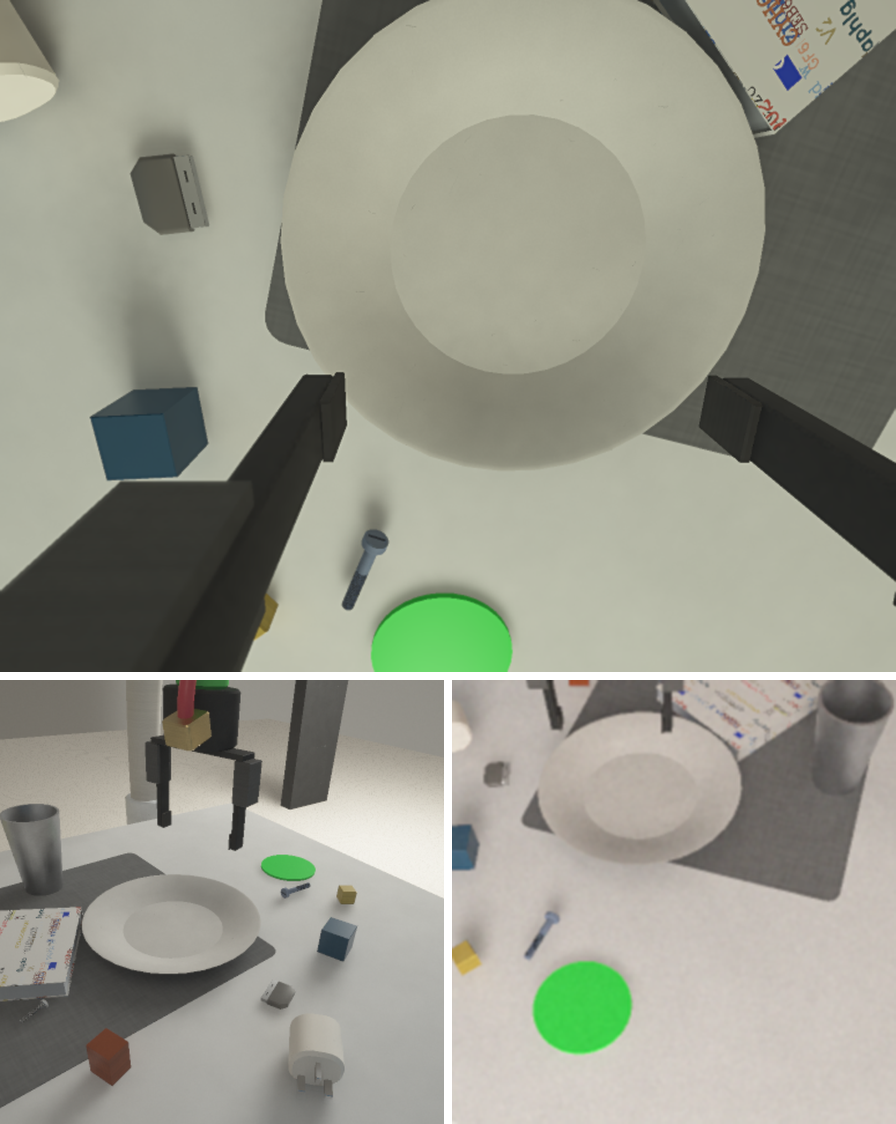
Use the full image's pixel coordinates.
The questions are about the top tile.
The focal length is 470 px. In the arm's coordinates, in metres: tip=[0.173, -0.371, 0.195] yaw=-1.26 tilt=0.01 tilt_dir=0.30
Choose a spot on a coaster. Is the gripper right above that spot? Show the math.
Coaster: pixel (442, 635)
Spot straight below the gripper: (480, 303)
Error right in the picture ~ -0.015 m
Error up in the picture ~ -0.215 m
Picture right, in the arm's axes = (cos(yaw), sin(yaw)) = (cos(-1.26), sin(-1.26)) = (0.306, -0.952)
Picture up, in the arm's axes = (-sin(yaw), cos(yaw)) = (0.952, 0.306)
Move = error right * picture right + error up * picture up = -0.015 * (0.306, -0.952) + (-0.215) * (0.952, 0.306) = (-0.209, -0.052) m
Target = tip + move = (0.173, -0.371) + (-0.209, -0.052) = (-0.036, -0.423) m
Distance to move = sqrt((-0.209)**2 + (-0.052)**2) = 0.215 m
Lined up (within 0.02 m)? 0.215 >= 0.02, so no
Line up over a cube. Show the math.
Cube: pixel (149, 433)
Spot straight below the gripper: (480, 303)
Error right in the picture ~ -0.157 m
Error up in the picture ~ -0.059 m
Picture right, in the arm's axes = (cos(yaw), sin(yaw)) = (cos(-1.26), sin(-1.26)) = (0.306, -0.952)
Picture up, in the arm's axes = (-sin(yaw), cos(yaw)) = (0.952, 0.306)
Move = error right * picture right + error up * picture up = -0.157 * (0.306, -0.952) + (-0.059) * (0.952, 0.306) = (-0.104, 0.131) m
Target = tip + move = (0.173, -0.371) + (-0.104, 0.131) = (0.069, -0.240) m
Distance to move = sqrt((-0.104)**2 + 0.131**2) = 0.167 m
Lined up to begin with (within 0.02 m)? 0.167 >= 0.02, so no
